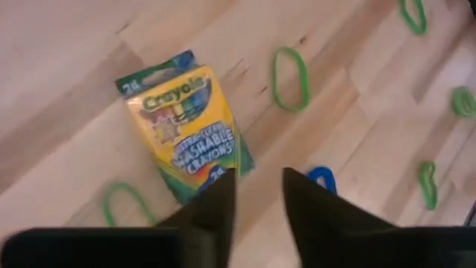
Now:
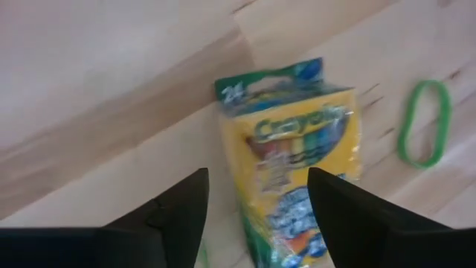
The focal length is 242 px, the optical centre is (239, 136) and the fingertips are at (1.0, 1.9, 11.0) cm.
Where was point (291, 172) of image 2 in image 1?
[178, 127]
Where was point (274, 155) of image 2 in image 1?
[163, 118]
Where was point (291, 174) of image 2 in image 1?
[179, 129]
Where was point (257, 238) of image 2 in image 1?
[171, 178]
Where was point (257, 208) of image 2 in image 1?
[162, 156]
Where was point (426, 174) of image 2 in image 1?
[304, 114]
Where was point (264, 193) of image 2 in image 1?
[163, 145]
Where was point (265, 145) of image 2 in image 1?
[154, 113]
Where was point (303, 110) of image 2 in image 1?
[174, 85]
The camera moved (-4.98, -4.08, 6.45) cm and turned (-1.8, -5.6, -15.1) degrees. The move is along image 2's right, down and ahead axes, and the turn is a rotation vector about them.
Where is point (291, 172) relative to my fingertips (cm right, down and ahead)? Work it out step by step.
In image 1: (178, 127)
Lens distortion: small
Without the rotation = (178, 127) rotated by (1.8, 5.6, 15.1) degrees = (208, 107)
Shift in x = 208 - 291 = -83 px
Pixels from centre = 208 - 239 = -31 px
Depth = (focal length * move right - pixels from centre * move ahead) / shift = (242 * (-4.98) - (-31) * 6.45) / (-83) = (-1205.16 - (-199.95)) / (-83) = -1005.21 / (-83) = 12.1 cm
Right of the camera = (x - centre x) * depth / focal length = (291 - 239) * 12.1 / 242 = 2.6 cm
Down from the camera = (y - centre y) * depth / focal length = (172 - 136) * 12.1 / 242 = 1.8 cm
From the fingertips = (right, down, depth) - fingertips = (2.6, 1.8, 12.1) - (1.0, 1.9, 11.0) = (1.6, -0.1, 1.1) cm
Is that point where the fingertips would close? maybe
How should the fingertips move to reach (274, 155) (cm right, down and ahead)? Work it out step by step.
In image 1: (163, 118)
Lens distortion: small
Without the rotation = (163, 118) rotated by (1.8, 5.6, 15.1) degrees = (196, 95)
Shift in x = 196 - 274 = -78 px
Pixels from centre = 196 - 239 = -43 px
Depth = (focal length * move right - pixels from centre * move ahead) / shift = (242 * (-4.98) - (-43) * 6.45) / (-78) = (-1205.16 - (-277.35)) / (-78) = -927.81 / (-78) = 11.9 cm
Right of the camera = (x - centre x) * depth / focal length = (274 - 239) * 11.9 / 242 = 1.7 cm
Down from the camera = (y - centre y) * depth / focal length = (155 - 136) * 11.9 / 242 = 0.9 cm
From the fingertips = (right, down, depth) - fingertips = (1.7, 0.9, 11.9) - (1.0, 1.9, 11.0) = (0.7, -1.0, 0.9) cm
Is that point where the fingertips would close? maybe
